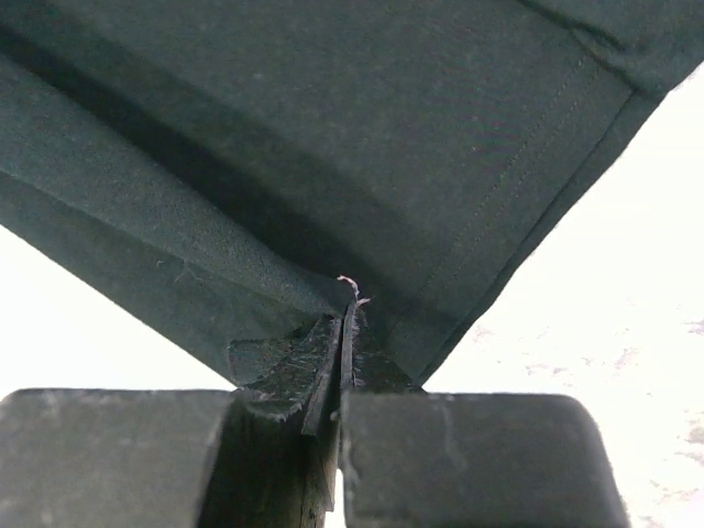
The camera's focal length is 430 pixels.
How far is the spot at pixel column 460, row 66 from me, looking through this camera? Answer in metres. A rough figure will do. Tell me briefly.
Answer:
About 0.15 m.
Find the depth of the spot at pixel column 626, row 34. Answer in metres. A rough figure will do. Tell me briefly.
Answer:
0.14 m or so.
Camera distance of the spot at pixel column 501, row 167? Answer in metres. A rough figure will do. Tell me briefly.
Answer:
Maybe 0.16 m.
